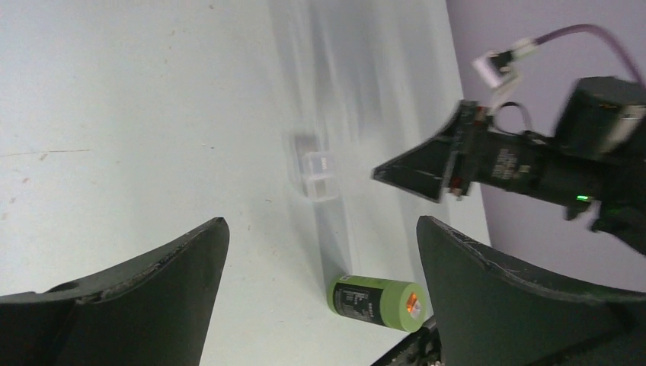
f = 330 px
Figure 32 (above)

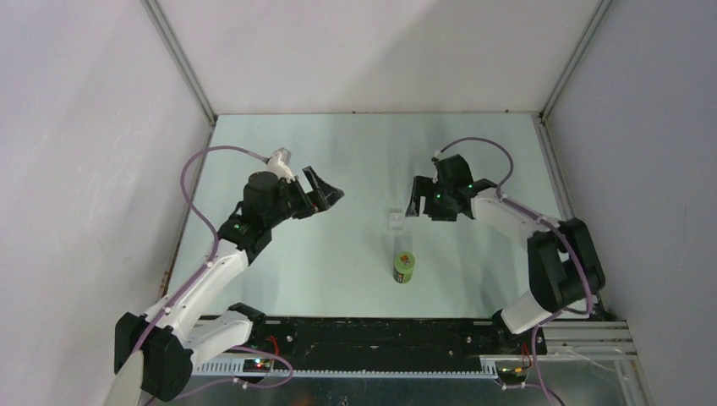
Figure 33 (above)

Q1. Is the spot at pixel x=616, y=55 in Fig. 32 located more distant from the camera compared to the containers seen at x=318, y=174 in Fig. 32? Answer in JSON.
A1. {"result": true}

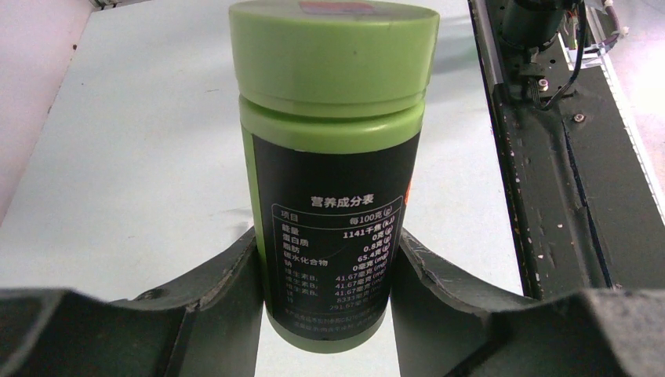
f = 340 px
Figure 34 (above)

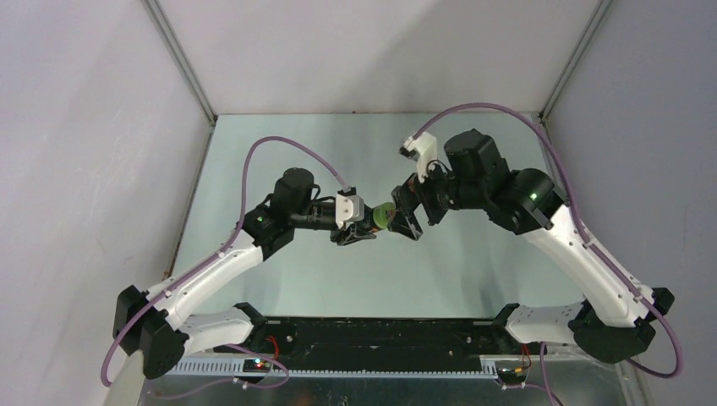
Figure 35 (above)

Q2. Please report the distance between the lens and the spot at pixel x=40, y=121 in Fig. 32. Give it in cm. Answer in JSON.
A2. {"result_cm": 23.7}

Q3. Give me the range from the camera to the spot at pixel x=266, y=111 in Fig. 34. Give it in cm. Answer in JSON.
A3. {"result_cm": 7.6}

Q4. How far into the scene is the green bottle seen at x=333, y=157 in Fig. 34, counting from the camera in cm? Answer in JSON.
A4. {"result_cm": 7.6}

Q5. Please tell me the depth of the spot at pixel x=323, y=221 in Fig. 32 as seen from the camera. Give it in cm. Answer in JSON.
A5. {"result_cm": 40.9}

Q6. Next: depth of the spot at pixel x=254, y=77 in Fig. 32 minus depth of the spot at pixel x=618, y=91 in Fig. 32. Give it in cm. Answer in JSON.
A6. {"result_cm": 10.9}

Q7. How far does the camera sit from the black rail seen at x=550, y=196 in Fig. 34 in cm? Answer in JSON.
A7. {"result_cm": 35.1}

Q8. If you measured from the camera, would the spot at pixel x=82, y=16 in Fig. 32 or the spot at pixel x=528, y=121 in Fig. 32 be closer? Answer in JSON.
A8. {"result": "spot at pixel x=82, y=16 in Fig. 32"}

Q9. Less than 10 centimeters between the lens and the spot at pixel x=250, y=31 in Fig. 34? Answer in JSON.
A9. {"result": true}

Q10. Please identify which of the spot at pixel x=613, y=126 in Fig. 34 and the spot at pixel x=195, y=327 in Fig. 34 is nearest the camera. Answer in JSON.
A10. {"result": "spot at pixel x=195, y=327 in Fig. 34"}

